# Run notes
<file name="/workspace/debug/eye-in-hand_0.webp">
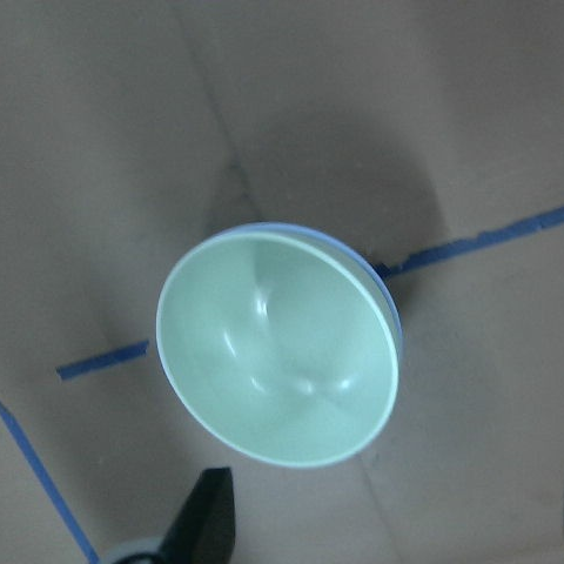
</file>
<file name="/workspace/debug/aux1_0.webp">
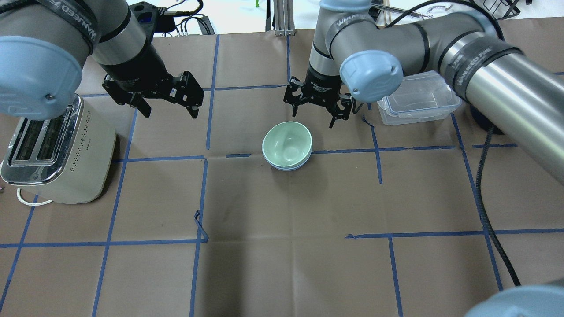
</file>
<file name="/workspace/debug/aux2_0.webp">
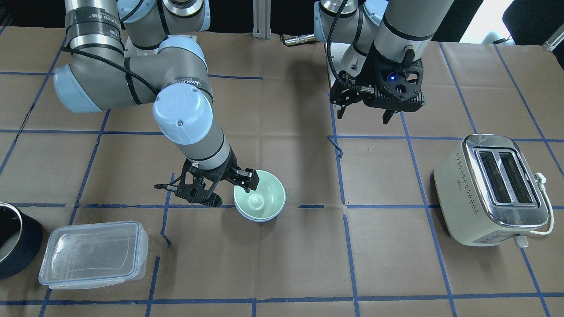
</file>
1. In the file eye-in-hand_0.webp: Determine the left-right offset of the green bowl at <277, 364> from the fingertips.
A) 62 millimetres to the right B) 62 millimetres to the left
B
